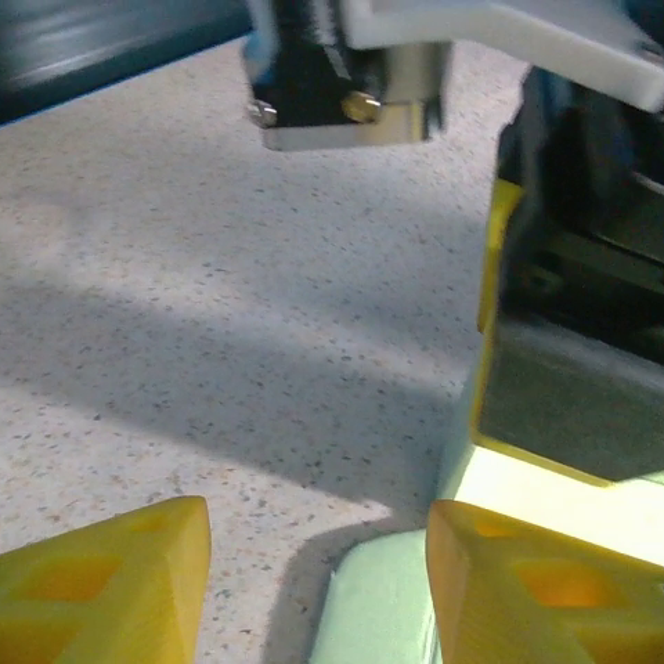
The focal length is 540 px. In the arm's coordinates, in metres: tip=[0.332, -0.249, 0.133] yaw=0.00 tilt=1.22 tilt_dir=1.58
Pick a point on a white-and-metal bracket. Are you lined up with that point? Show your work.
White-and-metal bracket: pixel (350, 103)
Where the gripper would land, going straight down: below the picture
Offset right in the picture ≈ 0.007 m
Offset up in the picture ≈ 0.061 m
Picture right, in the arm's axes = (cos(yaw), sin(yaw)) = (cos(0.00), sin(0.00)) = (1.000, 0.000)
Picture up, in the arm's axes = (-sin(yaw), cos(yaw)) = (0.000, 1.000)
Move = offset right * picture right + offset up * picture up = 0.007 * (1.000, 0.000) + 0.061 * (0.000, 1.000) = (0.007, 0.061) m
Goal = tip + move = (0.332, -0.249) + (0.007, 0.061) = (0.339, -0.188) m
Distance to move = sqrt(0.007^2 + 0.061^2) = 0.061 m
Lined up (within 0.02 m)? 0.061 >= 0.02, so no
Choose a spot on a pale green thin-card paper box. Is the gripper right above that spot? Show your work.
Pale green thin-card paper box: pixel (375, 610)
Where the gripper would land, going straight down: below the picture
Offset right in the picture ≈ 0.020 m
Offset up in the picture ≈ 0.019 m
Picture right, in the arm's axes = (cos(yaw), sin(yaw)) = (cos(0.00), sin(0.00)) = (1.000, 0.000)
Picture up, in the arm's axes = (-sin(yaw), cos(yaw)) = (0.000, 1.000)
Move = offset right * picture right + offset up * picture up = 0.020 * (1.000, 0.000) + 0.019 * (0.000, 1.000) = (0.020, 0.019) m
Goal = tip + move = (0.332, -0.249) + (0.020, 0.019) = (0.352, -0.230) m
Distance to move = sqrt(0.020^2 + 0.019^2) = 0.028 m
Lined up (within 0.02 m)? 0.028 >= 0.02, so no
